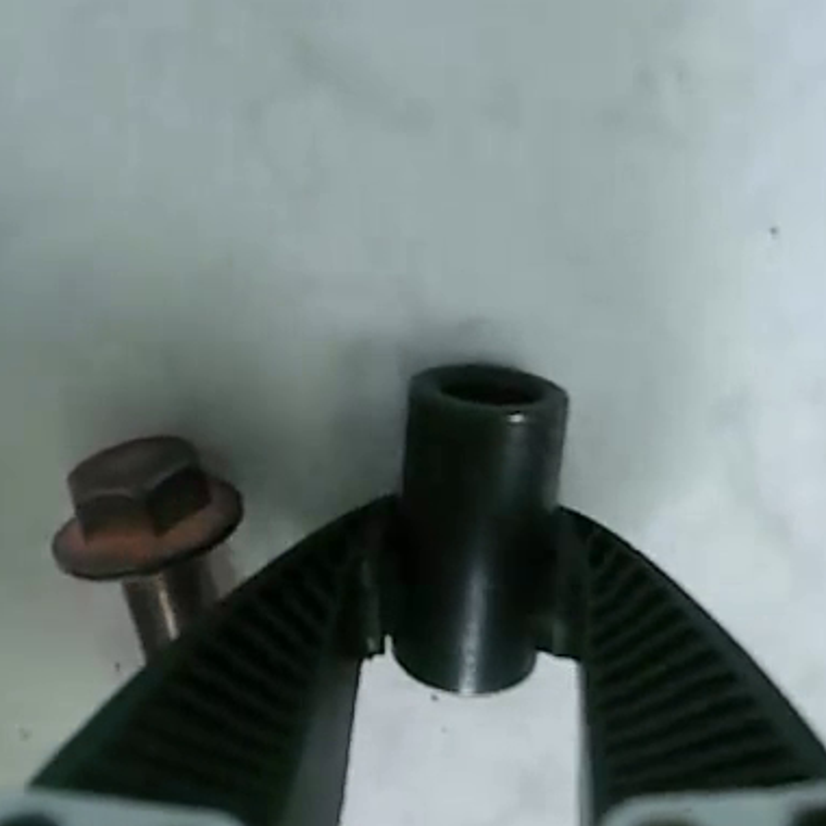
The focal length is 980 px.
* **the black sleeve at pixel x=477, y=518 width:** 1.7 centimeters
* **the black sleeve at pixel x=477, y=518 size along longest axis:** 4.0 centimeters
* **range to the copper bolt at pixel x=148, y=518:** 11.6 centimeters
